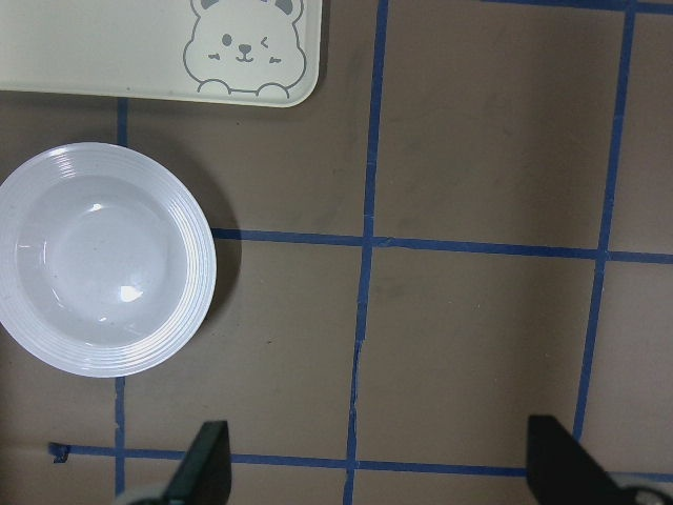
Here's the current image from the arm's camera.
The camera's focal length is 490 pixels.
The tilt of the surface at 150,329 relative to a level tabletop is 28°.
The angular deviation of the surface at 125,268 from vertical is 89°.
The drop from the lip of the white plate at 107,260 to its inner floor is 2.8 centimeters.
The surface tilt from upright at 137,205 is 58°.
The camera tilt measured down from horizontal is 83°.
